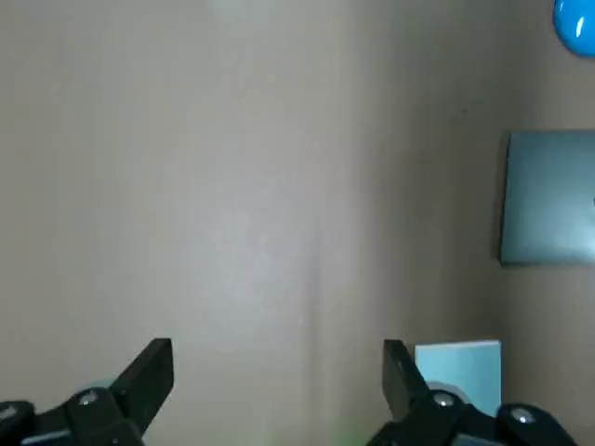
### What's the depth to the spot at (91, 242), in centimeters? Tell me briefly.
The spot at (91, 242) appears at a camera distance of 62 centimetres.

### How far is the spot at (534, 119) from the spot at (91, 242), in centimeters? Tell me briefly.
The distance separating the spot at (534, 119) and the spot at (91, 242) is roughly 77 centimetres.

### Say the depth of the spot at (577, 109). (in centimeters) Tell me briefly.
Along the camera's viewing axis, the spot at (577, 109) is 57 centimetres out.

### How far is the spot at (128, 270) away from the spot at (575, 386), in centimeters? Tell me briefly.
The spot at (575, 386) lies at a distance from the spot at (128, 270) of about 81 centimetres.

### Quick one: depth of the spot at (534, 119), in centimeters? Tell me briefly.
Measured from the camera, the spot at (534, 119) is 57 centimetres away.

